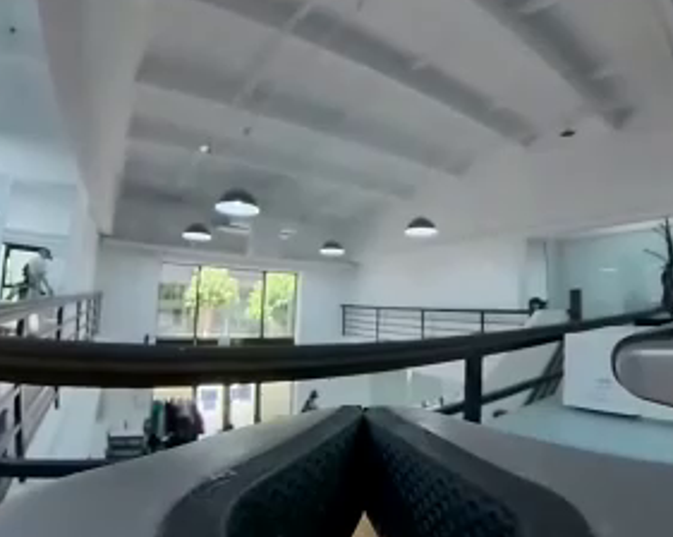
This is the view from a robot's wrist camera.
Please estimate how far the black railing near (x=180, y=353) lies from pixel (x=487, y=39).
3.945 m
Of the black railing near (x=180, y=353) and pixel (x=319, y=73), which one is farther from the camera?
pixel (x=319, y=73)
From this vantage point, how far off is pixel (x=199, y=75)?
3.942 m
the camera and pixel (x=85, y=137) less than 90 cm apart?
no
